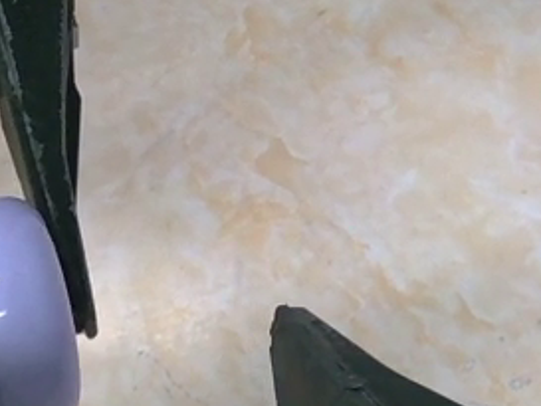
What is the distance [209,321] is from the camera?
446 mm

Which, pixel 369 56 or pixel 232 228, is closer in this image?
pixel 232 228

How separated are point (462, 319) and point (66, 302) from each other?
1.082 ft

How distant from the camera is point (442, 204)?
48.0 centimetres

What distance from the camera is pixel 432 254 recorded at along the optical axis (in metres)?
0.46

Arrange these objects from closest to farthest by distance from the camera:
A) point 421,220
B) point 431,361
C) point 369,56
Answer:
point 431,361
point 421,220
point 369,56

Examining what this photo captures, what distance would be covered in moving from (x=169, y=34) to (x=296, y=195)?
0.17 m

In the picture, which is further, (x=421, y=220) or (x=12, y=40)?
(x=421, y=220)

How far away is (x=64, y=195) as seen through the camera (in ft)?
0.54

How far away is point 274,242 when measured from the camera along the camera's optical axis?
0.47 m

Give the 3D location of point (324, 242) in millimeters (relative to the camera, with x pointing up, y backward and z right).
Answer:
(-24, -470, 30)

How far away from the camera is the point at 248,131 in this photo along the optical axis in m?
0.52

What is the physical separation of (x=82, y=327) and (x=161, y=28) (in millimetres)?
438

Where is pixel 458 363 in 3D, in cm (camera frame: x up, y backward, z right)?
(-8.5, -42.6, 9.7)

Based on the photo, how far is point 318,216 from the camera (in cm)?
48.0

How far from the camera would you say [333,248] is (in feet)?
1.54

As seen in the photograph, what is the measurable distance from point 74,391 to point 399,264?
0.33m

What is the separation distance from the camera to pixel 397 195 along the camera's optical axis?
485 millimetres

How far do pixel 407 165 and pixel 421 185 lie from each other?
0.02m

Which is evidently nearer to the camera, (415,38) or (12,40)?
(12,40)

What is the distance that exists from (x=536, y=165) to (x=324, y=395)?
16.17 inches

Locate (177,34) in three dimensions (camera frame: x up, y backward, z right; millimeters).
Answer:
(124, -573, -69)

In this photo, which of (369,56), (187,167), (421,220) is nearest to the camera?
(421,220)
